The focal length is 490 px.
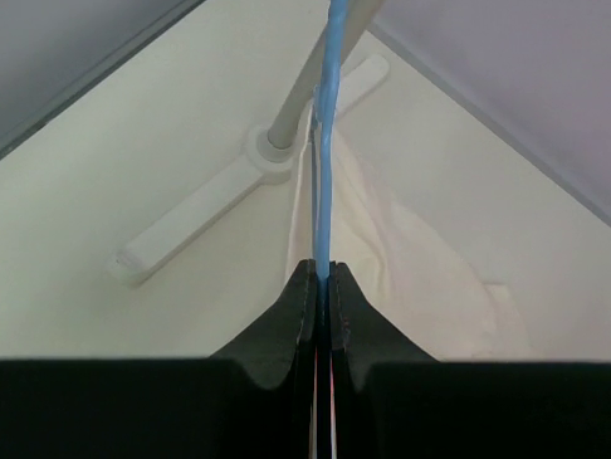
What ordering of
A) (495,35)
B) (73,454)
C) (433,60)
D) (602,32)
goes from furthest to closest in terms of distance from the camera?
(433,60) > (495,35) > (602,32) > (73,454)

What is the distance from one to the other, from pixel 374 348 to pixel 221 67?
1.601 ft

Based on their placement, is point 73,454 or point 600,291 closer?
point 73,454

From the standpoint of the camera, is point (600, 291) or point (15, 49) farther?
point (600, 291)

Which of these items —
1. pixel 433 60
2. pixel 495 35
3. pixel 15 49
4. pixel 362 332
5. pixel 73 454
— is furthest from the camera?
pixel 433 60

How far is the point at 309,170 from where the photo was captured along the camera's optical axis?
0.503 m

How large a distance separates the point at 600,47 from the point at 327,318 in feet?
1.677

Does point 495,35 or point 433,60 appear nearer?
point 495,35

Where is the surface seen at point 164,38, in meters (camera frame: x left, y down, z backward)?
(0.148, -0.200, -0.513)

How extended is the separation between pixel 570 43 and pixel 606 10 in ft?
0.156

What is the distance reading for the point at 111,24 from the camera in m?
0.491

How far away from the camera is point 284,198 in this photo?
19.32 inches

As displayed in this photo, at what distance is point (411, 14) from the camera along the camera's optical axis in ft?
1.882

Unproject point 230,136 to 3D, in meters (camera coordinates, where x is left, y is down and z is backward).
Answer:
(0.075, -0.094, -0.495)

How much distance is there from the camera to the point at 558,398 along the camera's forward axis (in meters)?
0.032

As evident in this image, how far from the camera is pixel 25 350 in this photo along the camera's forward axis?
0.388m

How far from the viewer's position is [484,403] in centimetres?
3.2

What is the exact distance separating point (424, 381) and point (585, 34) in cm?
55.5

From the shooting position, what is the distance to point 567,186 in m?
0.614

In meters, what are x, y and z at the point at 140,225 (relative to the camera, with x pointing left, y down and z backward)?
(0.146, -0.004, -0.442)

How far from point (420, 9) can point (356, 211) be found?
0.265 meters

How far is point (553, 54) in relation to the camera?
0.505m

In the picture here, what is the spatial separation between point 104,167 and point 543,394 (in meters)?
0.468
